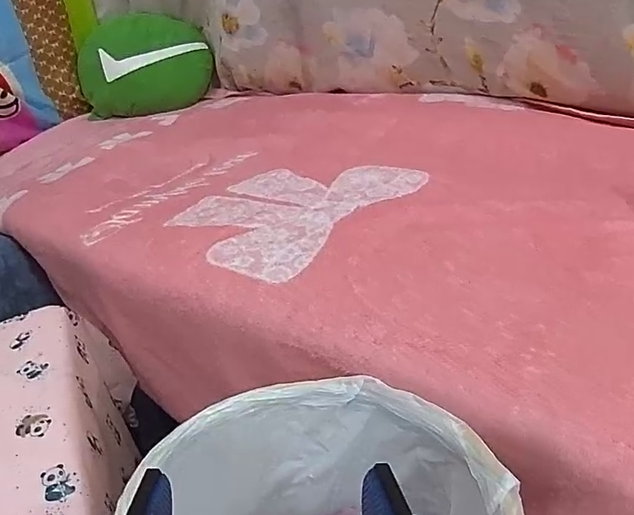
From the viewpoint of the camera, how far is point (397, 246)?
1.529 ft

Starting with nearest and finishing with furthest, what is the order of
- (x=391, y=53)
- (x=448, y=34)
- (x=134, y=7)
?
(x=448, y=34) < (x=391, y=53) < (x=134, y=7)

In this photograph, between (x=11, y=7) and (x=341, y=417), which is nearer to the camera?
(x=341, y=417)

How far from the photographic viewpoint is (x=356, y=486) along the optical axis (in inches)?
15.06

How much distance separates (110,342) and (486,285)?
0.484 m

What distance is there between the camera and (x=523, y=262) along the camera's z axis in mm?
420

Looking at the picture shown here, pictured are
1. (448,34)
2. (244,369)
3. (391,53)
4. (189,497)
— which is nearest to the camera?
(189,497)

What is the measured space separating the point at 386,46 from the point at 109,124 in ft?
2.220

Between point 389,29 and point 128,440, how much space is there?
2.746ft

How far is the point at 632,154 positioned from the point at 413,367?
20.06 inches

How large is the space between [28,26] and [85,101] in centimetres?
27.4

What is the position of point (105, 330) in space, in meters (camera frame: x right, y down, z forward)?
(-0.282, 0.091, 0.645)

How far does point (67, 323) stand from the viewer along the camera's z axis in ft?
1.727

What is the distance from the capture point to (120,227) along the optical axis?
23.16 inches

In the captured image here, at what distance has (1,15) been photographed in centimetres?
97.0

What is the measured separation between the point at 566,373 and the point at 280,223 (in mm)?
324

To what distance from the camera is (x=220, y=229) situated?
0.530m

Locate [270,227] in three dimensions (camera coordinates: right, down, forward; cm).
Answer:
(-4.7, -3.1, 53.0)

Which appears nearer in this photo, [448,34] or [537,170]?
[537,170]

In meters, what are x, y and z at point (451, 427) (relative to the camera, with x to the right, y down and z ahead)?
(0.087, 0.103, 0.306)

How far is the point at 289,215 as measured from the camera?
1.805ft

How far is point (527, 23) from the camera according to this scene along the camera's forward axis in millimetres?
753
